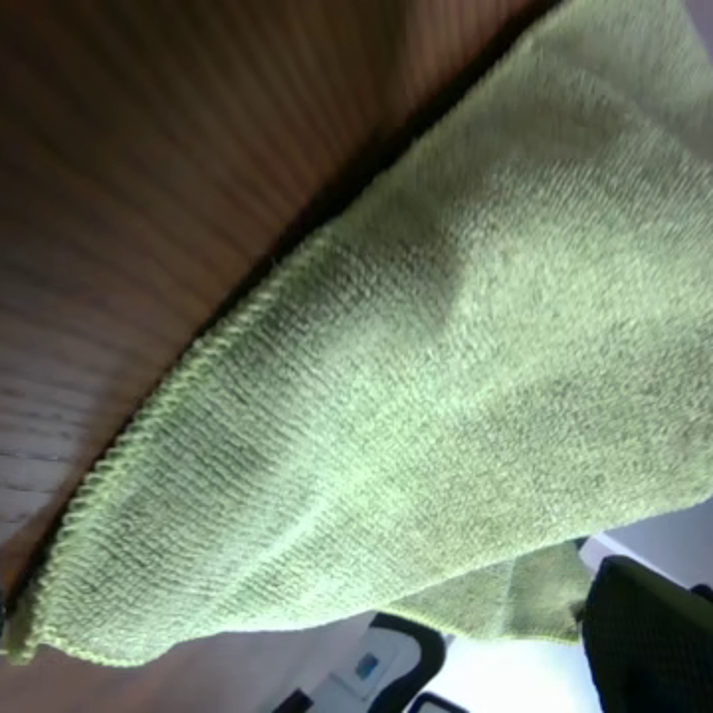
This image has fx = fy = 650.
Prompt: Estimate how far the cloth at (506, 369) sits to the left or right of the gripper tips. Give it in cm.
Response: 5.0 cm right

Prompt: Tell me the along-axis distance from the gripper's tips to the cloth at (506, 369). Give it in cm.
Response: roughly 5.6 cm

